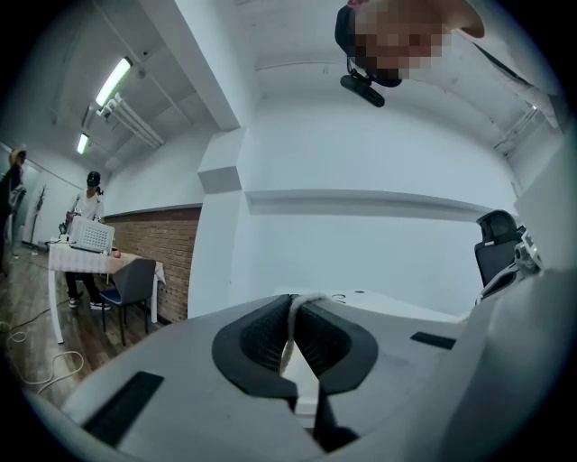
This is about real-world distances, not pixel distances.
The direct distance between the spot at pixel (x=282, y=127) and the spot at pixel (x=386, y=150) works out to 1.09m.
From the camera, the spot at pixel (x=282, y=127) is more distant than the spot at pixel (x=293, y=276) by 0.23m.
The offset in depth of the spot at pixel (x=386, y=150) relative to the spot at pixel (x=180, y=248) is -0.29m.
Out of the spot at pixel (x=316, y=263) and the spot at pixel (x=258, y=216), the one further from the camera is the spot at pixel (x=258, y=216).
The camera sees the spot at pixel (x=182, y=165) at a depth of 1.48m.
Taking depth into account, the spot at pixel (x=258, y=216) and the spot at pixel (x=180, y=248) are 1.01m apart.
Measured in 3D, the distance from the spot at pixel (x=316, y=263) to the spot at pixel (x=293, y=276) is 0.22m.
